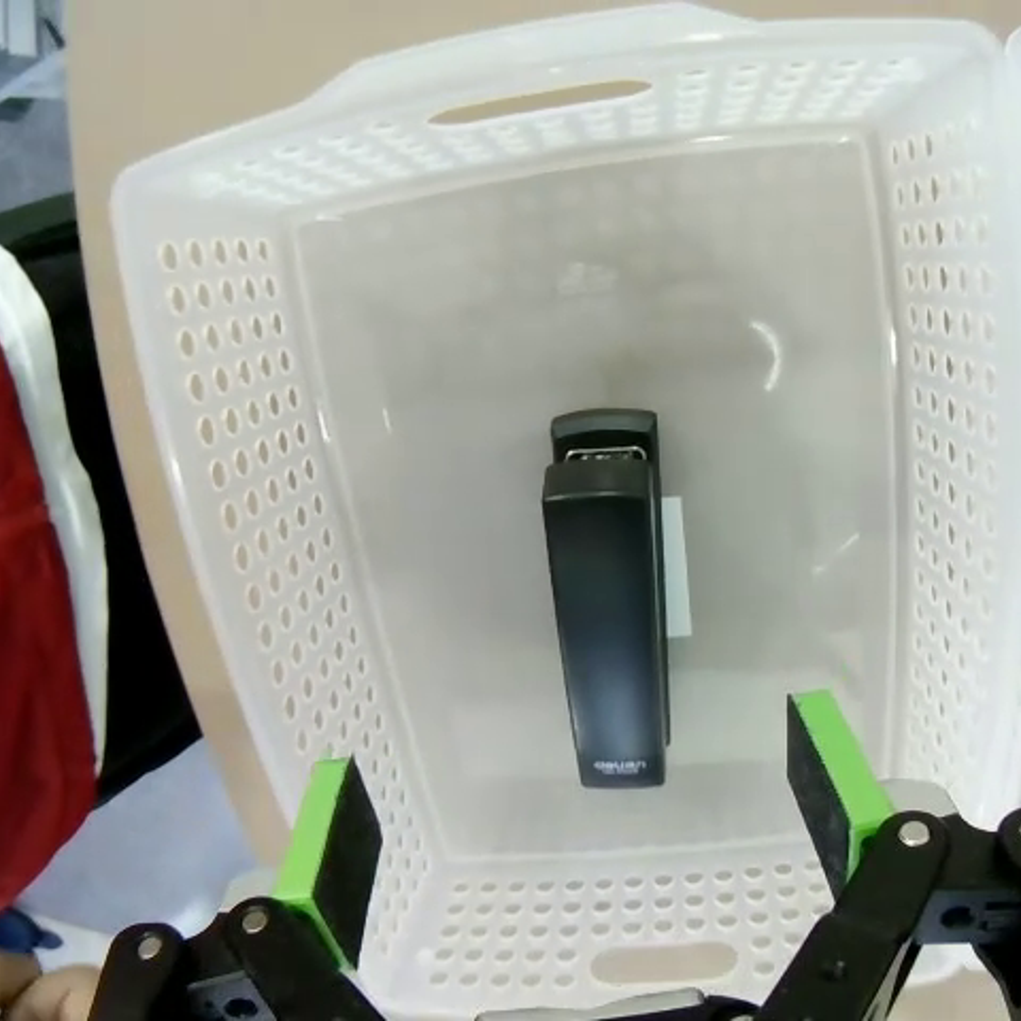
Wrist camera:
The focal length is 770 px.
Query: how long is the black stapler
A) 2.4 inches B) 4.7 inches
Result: B
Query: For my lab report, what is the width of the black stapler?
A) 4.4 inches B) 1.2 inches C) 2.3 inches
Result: B
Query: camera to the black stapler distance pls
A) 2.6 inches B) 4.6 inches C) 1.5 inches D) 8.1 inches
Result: D
